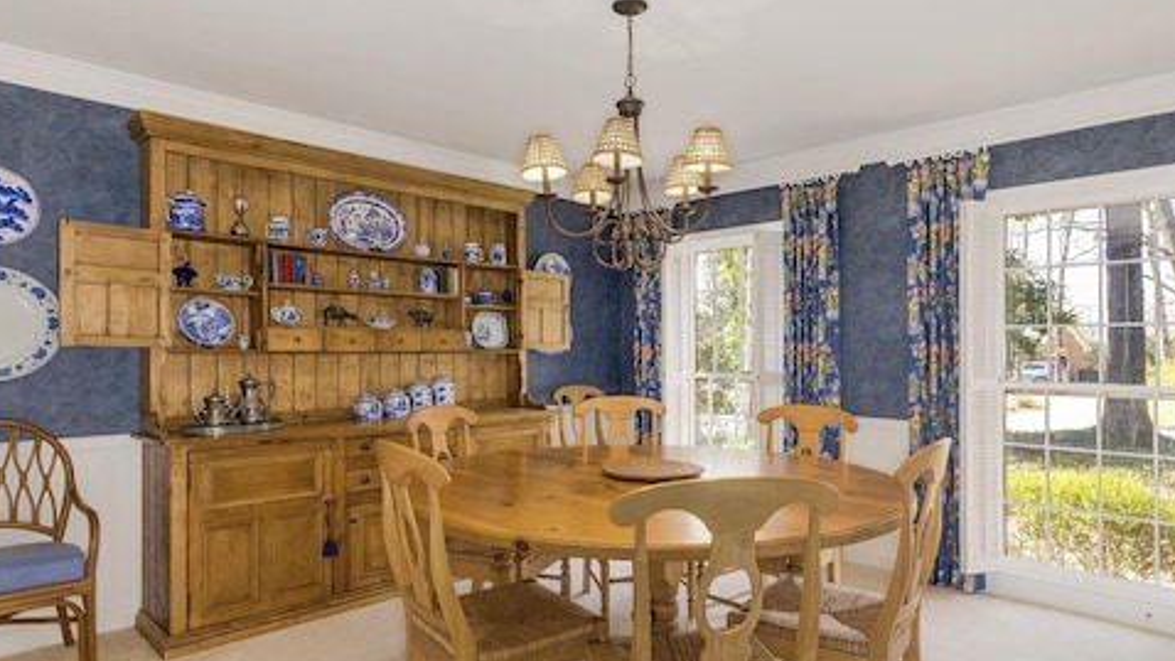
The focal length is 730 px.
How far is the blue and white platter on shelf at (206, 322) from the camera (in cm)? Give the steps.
Endpoints: (177, 322), (236, 322)
Real size ≈ 30.1 cm
Size in the image = 236 - 177 = 59 px
Distance = focal length · real size / size in the image = 730 · 30.1 / 59 = 372.4 cm
